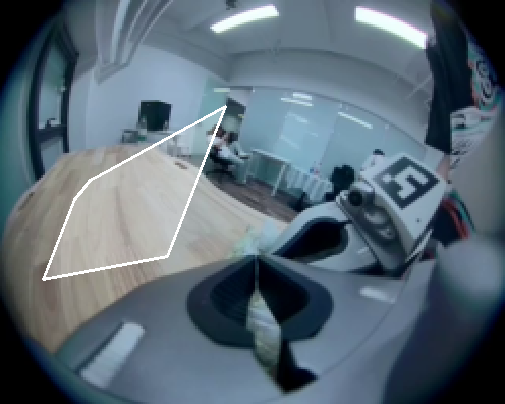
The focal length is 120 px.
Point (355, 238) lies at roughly 0.10 meters from the camera.
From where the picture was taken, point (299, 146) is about 2.50 meters away.
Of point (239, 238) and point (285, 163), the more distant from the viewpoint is point (285, 163).
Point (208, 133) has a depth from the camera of 2.34 meters.
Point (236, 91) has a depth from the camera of 2.99 meters.
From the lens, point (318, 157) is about 2.36 meters away.
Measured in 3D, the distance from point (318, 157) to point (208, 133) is 2.49 meters.
